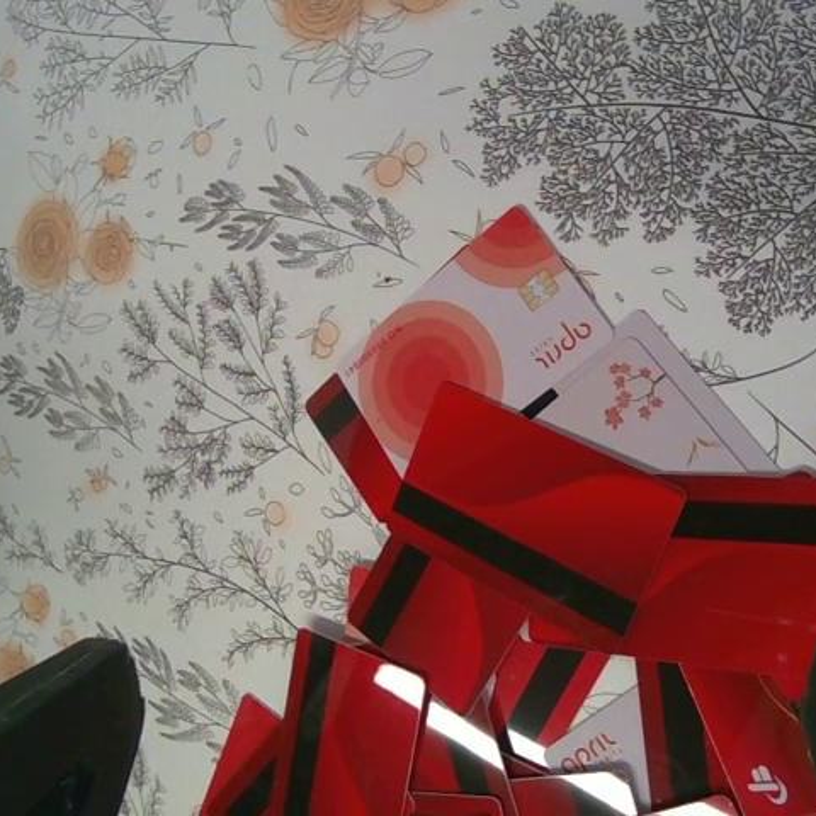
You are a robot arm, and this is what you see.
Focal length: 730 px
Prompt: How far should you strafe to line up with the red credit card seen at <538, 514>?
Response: That's 1.8 cm to the right.

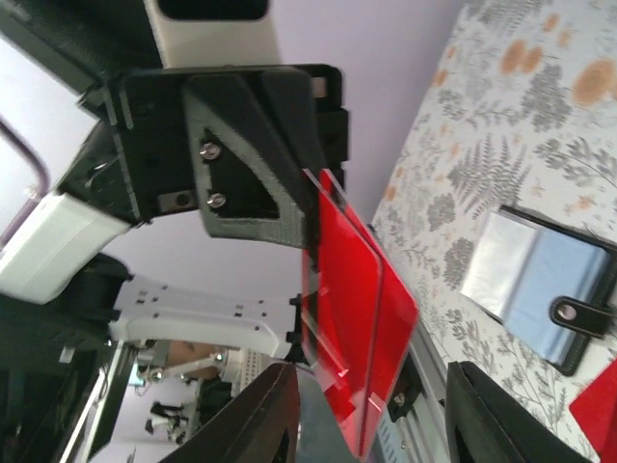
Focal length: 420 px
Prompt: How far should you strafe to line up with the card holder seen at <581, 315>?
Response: That's 14.0 cm to the right.

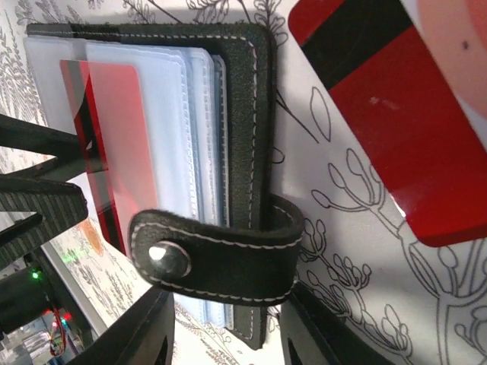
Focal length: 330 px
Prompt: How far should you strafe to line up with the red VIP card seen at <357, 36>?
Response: That's 2.2 cm to the right.

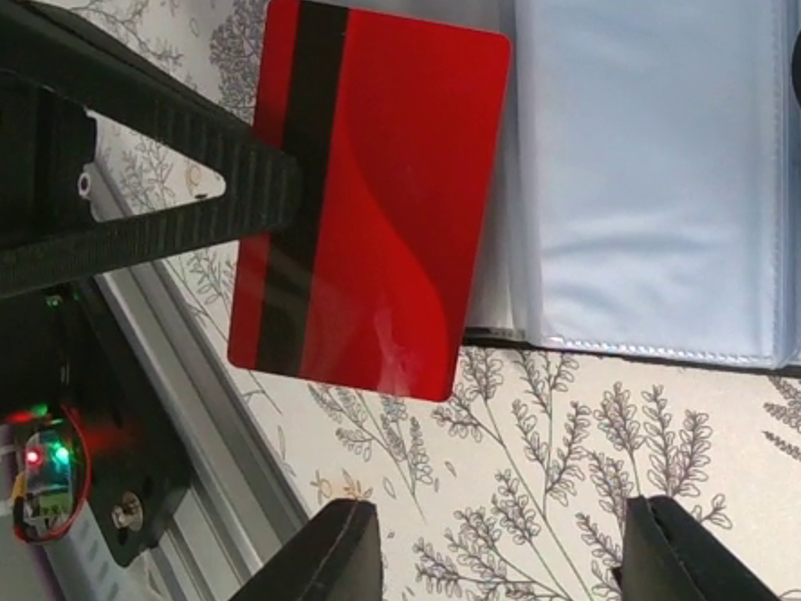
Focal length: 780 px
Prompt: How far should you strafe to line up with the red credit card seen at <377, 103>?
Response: That's 3.0 cm to the left.

